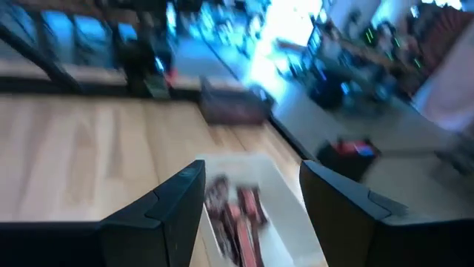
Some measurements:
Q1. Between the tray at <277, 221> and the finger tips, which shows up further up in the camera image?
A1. the finger tips

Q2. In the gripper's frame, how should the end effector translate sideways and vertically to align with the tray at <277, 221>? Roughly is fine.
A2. 6 cm right, then 22 cm down

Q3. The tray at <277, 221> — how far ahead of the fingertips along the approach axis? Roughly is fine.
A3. about 22 cm

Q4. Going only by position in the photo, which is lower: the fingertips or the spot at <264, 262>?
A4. the spot at <264, 262>

